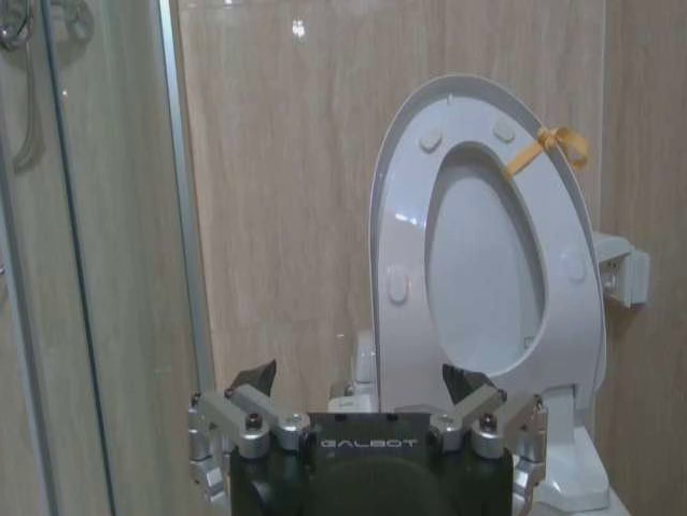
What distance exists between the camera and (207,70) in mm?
850

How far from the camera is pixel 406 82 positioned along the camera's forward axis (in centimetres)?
86.4

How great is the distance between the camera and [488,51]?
33.95 inches

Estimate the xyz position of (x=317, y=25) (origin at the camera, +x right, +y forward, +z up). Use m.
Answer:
(-0.063, 0.843, 0.423)

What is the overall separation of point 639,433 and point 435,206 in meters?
0.70

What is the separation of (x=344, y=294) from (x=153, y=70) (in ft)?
1.97

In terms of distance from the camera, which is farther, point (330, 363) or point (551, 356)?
point (330, 363)

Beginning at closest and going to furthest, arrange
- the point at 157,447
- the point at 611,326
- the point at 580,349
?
the point at 580,349 → the point at 157,447 → the point at 611,326

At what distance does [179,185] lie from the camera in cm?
83.1

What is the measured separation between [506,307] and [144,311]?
75.5cm

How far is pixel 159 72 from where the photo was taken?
808 mm

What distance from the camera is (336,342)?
36.00 inches

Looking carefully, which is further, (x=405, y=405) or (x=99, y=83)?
(x=99, y=83)

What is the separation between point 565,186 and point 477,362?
0.903 feet

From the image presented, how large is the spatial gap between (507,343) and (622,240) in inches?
16.27

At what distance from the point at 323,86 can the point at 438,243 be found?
1.425ft

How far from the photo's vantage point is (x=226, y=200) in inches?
34.56

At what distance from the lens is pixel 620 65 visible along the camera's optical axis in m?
0.83

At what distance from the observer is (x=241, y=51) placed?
33.33 inches

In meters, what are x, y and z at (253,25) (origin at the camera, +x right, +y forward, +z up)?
(-0.217, 0.841, 0.421)

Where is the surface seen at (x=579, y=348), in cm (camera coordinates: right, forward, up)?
(38.7, 55.5, -11.1)

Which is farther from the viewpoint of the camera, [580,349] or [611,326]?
[611,326]

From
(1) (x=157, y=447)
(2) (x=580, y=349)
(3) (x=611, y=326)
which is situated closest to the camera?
(2) (x=580, y=349)
